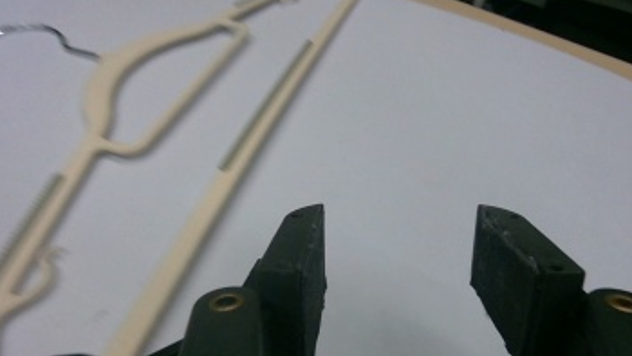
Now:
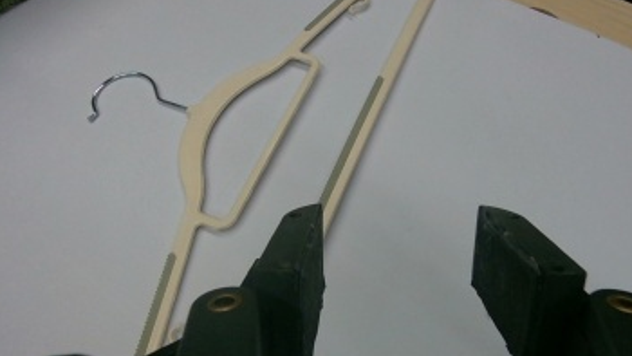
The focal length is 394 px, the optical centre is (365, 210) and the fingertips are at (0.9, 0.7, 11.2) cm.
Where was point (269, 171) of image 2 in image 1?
[188, 109]
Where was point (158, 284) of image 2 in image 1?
[33, 201]
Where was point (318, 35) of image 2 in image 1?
[248, 13]
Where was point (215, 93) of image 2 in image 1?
[134, 46]
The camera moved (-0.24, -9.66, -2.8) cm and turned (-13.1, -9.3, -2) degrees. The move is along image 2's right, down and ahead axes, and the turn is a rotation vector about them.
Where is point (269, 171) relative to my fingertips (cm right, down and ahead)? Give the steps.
Same point in image 1: (188, 109)
Lens distortion: small
With the camera's turn undone = (188, 109) rotated by (13.1, 9.3, 2) degrees = (254, 9)
Parallax in y = 9 - 171 = -162 px
Pixels from centre = 9 - 210 = -201 px
Depth = (focal length * move down - pixels from centre * move ahead) / parallax = (394 * (-9.66) - (-201) * (-2.8)) / (-162) = (-3806.04 - 562.8) / (-162) = -4368.84 / (-162) = 27.0 cm
Right of the camera = (x - centre x) * depth / focal length = (269 - 365) * 27.0 / 394 = -6.6 cm
Down from the camera = (y - centre y) * depth / focal length = (171 - 210) * 27.0 / 394 = -2.7 cm
From the fingertips = (right, down, depth) - fingertips = (-6.6, -2.7, 27.0) - (0.9, 0.7, 11.2) = (-7.5, -3.4, 15.8) cm
Would the fingertips close on that exact spot? no
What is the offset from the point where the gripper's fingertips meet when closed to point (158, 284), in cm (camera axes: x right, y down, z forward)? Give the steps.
Same point in image 1: (33, 201)
Lens distortion: small
With the camera's turn undone = (33, 201) rotated by (13.1, 9.3, 2) degrees = (123, 105)
Parallax in y = 105 - 284 = -179 px
Pixels from centre = 105 - 210 = -105 px
Depth = (focal length * move down - pixels from centre * move ahead) / parallax = (394 * (-9.66) - (-105) * (-2.8)) / (-179) = (-3806.04 - 294) / (-179) = -4100.04 / (-179) = 22.9 cm
Right of the camera: about -12.2 cm
Down from the camera: about 4.3 cm
From the fingertips = (right, down, depth) - fingertips = (-12.2, 4.3, 22.9) - (0.9, 0.7, 11.2) = (-13.1, 3.6, 11.7) cm
Would the fingertips close on that exact spot? no
